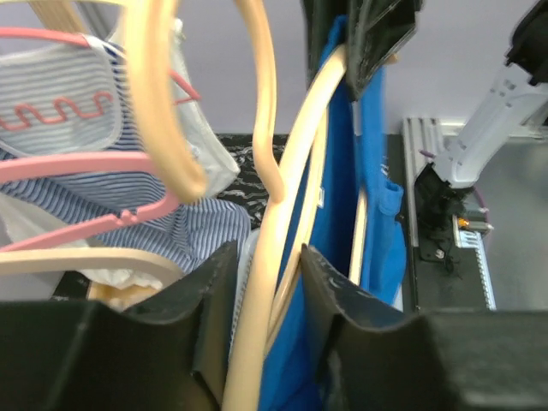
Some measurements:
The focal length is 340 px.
Q: How far is point (309, 110) from the blue cloth near (372, 171), in inches? Roughly is fine.
A: Approx. 4 in
Q: I want to know how far point (343, 24) is from the camera. (in inches) Roughly is fine.
A: Approx. 7 in
Q: What is the depth value of point (86, 83), in inches? Roughly is fine.
A: Approx. 15 in
Q: Looking at this photo, what's the depth of point (13, 201), in inches? Roughly is fine.
A: Approx. 19 in
Q: Which is the more distant of the blue cloth near (372, 171) and point (309, 110)?
A: The blue cloth near (372, 171)
Q: Of point (117, 173) and point (336, 66), which is a longer way from the camera?
A: Point (117, 173)
Q: Give the depth of point (435, 58) relative to the camera. (in inches) Roughly is fine.
A: Approx. 29 in
